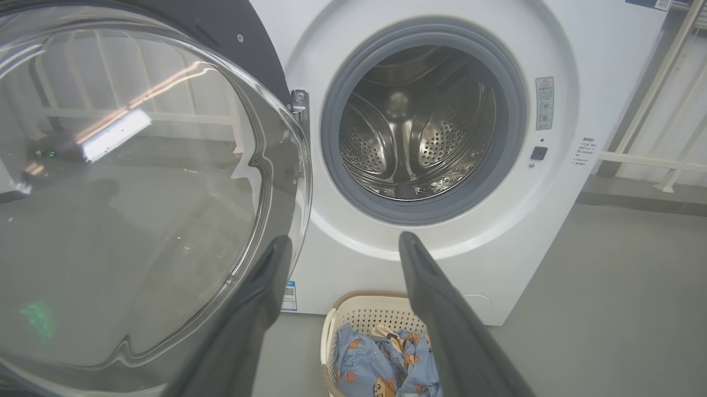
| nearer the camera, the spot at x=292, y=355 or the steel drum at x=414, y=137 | steel drum at x=414, y=137 |
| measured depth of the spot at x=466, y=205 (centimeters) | 50.4 |
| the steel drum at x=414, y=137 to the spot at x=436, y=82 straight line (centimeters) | 9.3 |
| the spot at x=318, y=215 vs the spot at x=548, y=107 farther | spot at x=318, y=215 |
